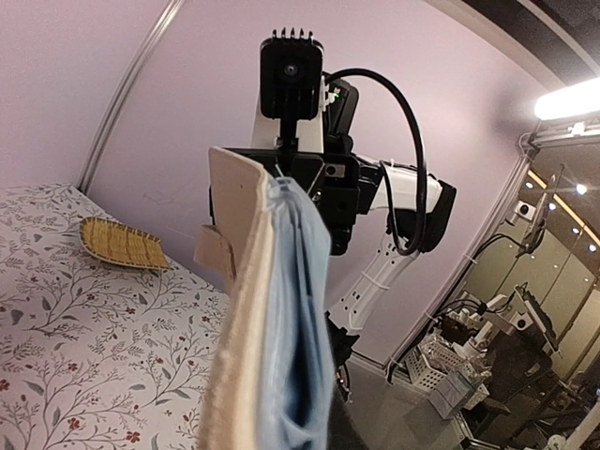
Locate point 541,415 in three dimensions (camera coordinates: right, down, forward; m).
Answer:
(2.516, 2.010, 2.178)

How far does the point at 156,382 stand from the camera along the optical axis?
389 millimetres

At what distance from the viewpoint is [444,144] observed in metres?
0.719

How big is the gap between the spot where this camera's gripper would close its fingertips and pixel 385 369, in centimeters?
82.1

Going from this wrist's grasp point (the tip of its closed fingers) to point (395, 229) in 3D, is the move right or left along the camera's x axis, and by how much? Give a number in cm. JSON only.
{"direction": "right", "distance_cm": 16.3}

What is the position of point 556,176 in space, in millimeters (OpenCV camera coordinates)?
(633, -107, 597)

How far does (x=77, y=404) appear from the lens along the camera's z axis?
274 millimetres

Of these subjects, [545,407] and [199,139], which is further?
[545,407]

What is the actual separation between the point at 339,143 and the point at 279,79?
5.03 inches

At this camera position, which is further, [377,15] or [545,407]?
[545,407]

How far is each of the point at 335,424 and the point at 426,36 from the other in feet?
2.864

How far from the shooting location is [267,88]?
0.579 ft

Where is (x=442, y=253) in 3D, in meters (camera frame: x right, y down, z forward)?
(0.370, 0.084, 0.755)

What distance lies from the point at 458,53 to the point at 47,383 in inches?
41.10

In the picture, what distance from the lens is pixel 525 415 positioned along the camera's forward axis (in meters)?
2.275

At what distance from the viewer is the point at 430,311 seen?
761 mm

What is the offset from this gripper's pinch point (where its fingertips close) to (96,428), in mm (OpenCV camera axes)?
(-232, 189, 169)

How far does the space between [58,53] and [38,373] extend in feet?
2.040

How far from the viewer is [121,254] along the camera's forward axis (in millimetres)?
617

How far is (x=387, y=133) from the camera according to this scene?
0.729m

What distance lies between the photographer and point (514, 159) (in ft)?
2.301

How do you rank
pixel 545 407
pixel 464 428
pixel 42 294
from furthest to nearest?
pixel 545 407 > pixel 464 428 > pixel 42 294

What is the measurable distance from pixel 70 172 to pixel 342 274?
80.5cm

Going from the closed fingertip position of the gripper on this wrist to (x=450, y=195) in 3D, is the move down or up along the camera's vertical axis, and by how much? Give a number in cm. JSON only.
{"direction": "up", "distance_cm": 9.2}

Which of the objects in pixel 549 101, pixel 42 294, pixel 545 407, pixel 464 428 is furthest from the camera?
pixel 545 407

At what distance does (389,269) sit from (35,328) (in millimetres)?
562

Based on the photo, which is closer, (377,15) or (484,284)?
(377,15)
